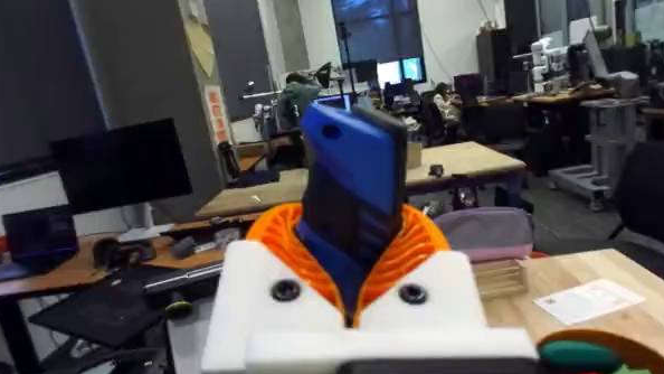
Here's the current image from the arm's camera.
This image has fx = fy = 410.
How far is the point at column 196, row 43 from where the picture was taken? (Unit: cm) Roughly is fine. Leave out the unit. 288
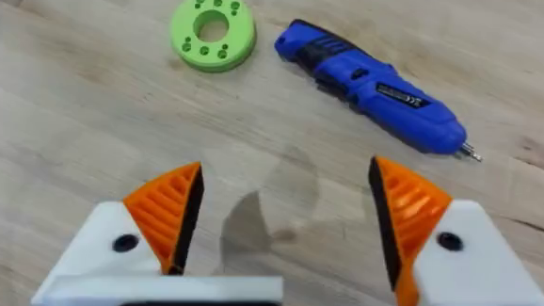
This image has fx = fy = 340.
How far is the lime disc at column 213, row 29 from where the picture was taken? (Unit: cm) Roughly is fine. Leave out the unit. 38
